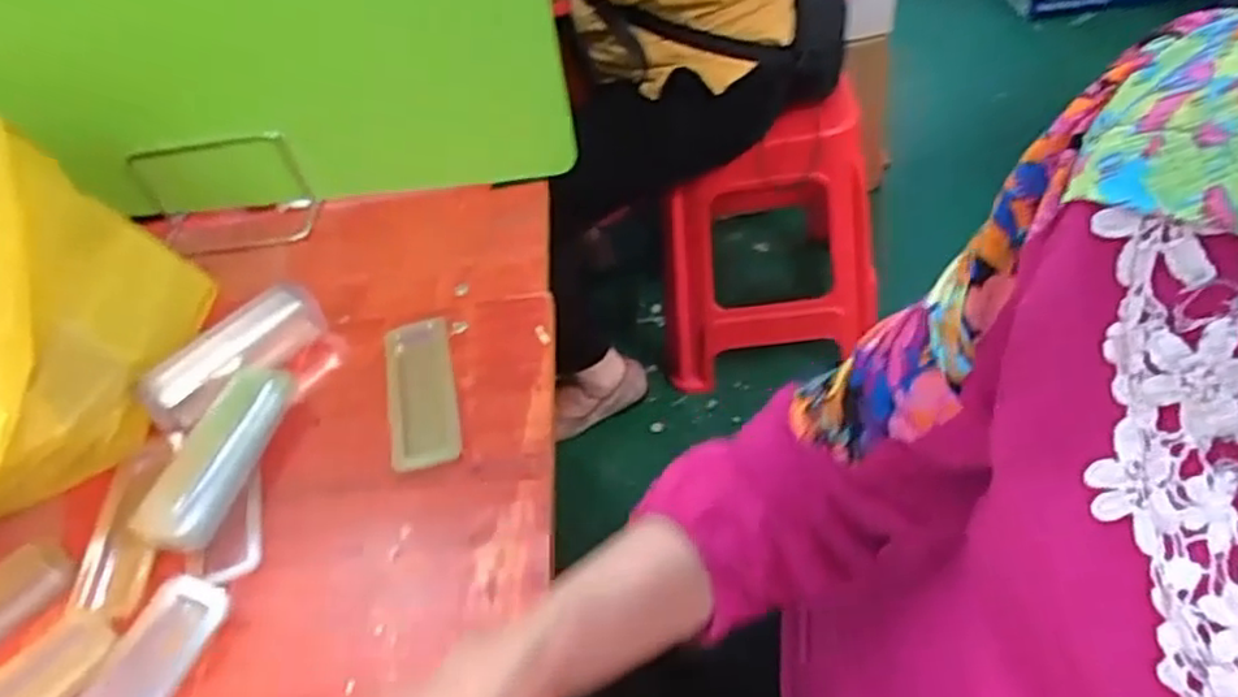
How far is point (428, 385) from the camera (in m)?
0.570
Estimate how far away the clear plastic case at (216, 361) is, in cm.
60.3
